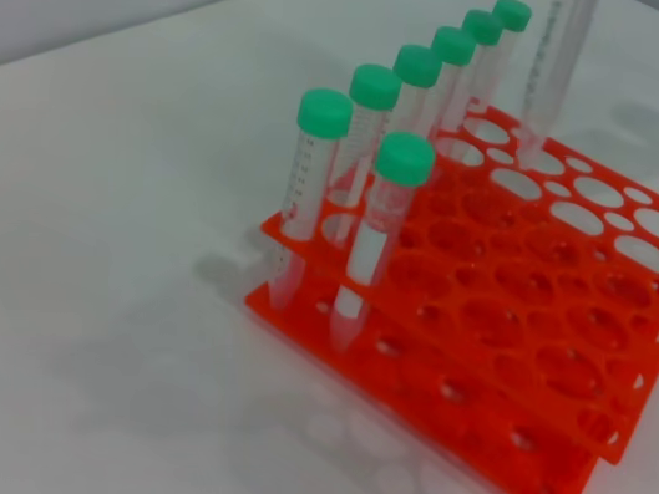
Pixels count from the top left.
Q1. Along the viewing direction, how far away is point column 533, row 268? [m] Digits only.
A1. 0.354

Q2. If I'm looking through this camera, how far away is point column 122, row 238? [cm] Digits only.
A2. 37.7

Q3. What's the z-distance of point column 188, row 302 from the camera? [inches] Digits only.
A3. 14.0

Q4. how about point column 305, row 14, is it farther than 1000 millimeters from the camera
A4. No.

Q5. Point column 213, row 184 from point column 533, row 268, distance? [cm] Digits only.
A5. 18.1

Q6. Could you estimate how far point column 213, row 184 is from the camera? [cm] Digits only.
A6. 42.6

